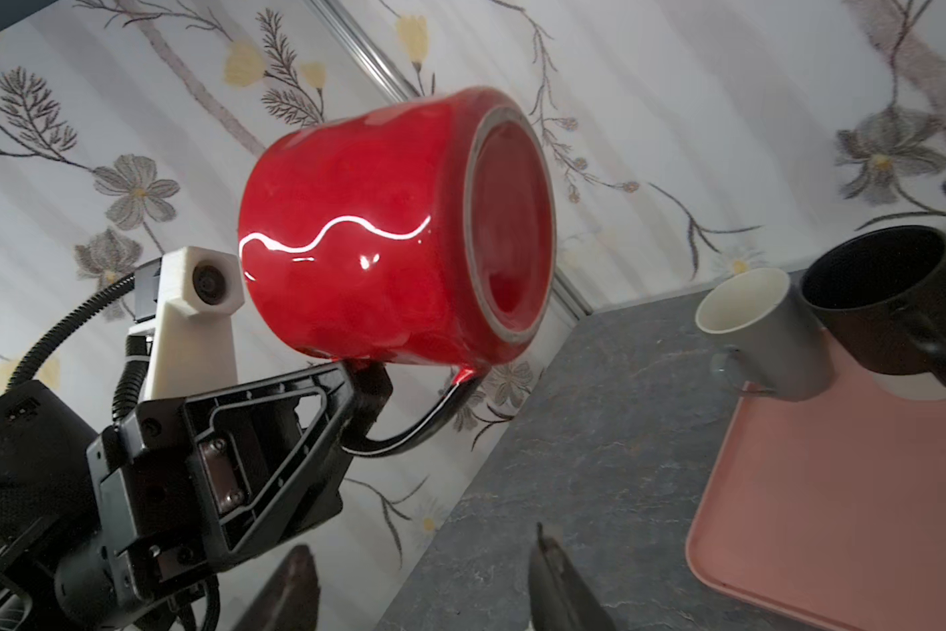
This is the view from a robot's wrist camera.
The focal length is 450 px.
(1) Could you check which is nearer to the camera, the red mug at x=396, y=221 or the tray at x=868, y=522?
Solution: The red mug
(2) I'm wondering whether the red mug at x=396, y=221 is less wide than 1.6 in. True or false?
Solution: False
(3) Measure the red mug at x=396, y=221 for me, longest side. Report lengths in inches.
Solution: Roughly 4.2 in
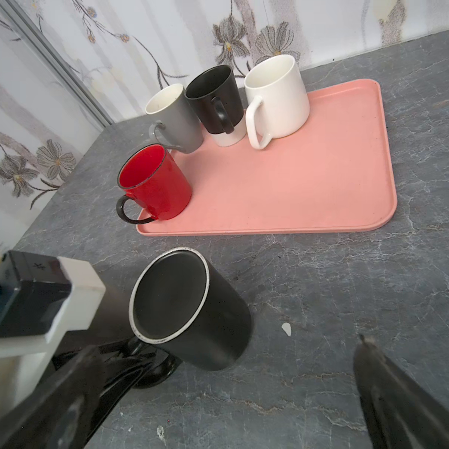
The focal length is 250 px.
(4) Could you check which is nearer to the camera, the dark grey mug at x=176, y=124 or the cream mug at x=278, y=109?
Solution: The cream mug
